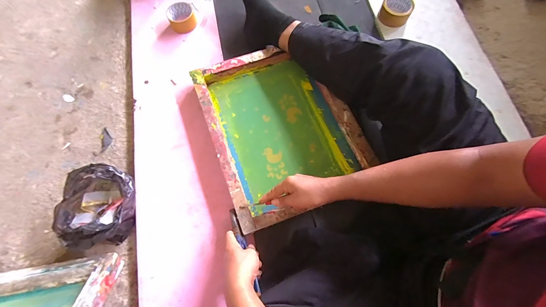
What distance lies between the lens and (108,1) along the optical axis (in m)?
0.84

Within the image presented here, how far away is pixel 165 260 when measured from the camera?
58.1cm

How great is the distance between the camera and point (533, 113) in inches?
27.37

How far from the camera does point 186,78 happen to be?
73.3cm

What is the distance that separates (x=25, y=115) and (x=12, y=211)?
0.871 ft

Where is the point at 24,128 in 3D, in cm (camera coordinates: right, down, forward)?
(-67.7, -6.9, 69.1)

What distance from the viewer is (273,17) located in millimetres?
698

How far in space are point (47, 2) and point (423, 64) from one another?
3.698ft

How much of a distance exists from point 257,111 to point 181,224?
13.70 inches

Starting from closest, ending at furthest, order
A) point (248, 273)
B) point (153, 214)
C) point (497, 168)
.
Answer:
point (497, 168), point (248, 273), point (153, 214)

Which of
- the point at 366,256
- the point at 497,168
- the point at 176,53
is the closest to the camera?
the point at 497,168

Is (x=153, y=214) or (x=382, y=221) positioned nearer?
(x=382, y=221)

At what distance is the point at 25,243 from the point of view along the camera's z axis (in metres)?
0.60

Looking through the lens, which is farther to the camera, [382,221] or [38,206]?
[38,206]

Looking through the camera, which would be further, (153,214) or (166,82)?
(166,82)

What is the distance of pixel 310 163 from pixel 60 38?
0.86 m

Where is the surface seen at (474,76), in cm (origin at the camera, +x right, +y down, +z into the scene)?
(57.5, -22.2, 72.6)

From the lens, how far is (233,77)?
2.358 ft

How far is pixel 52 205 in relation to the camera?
0.63 metres

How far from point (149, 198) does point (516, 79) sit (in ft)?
3.52

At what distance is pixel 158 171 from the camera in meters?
0.64

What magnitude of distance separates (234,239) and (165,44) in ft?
2.03

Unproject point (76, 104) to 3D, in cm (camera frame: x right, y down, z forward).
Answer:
(-56.1, -14.0, 72.6)
